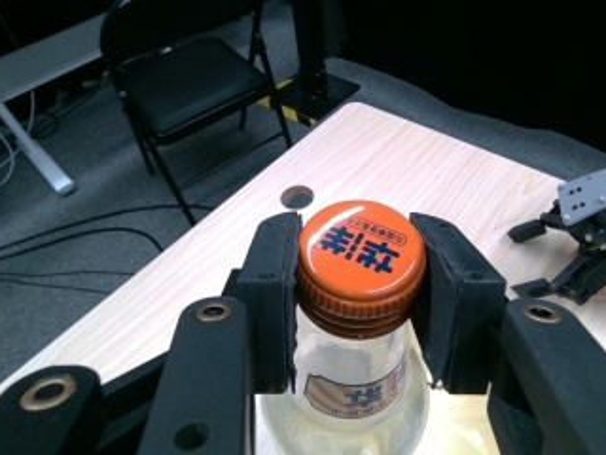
**Question:** Checking: how far is the orange cap seen at (358, 251) from my camera right now? Roughly is fine.
**Answer:** 0.09 m

**Question:** What depth would a depth sensor at the camera report for the point at (266, 300)? Roughly is fine.
**Answer:** 0.08 m

**Question:** Okay, the point at (91, 86) versus the point at (343, 50): which one's closer to the camera?
**Answer:** the point at (343, 50)

**Question:** Give the depth of the point at (292, 270) relative to the camera. Roughly is fine.
**Answer:** 0.08 m

**Question:** How far is the point at (285, 256) from me, looking through this camera? Roughly is fine.
**Answer:** 0.09 m

**Question:** Straight-line distance, the point at (266, 300) to the point at (343, 50)? Roughly is fine.
**Answer:** 1.90 m

**Question:** For this image, determine the depth of the point at (99, 158). Roughly is fine.
**Answer:** 1.79 m

**Question:** depth of the point at (269, 175)
Roughly is fine.
**Answer:** 0.66 m

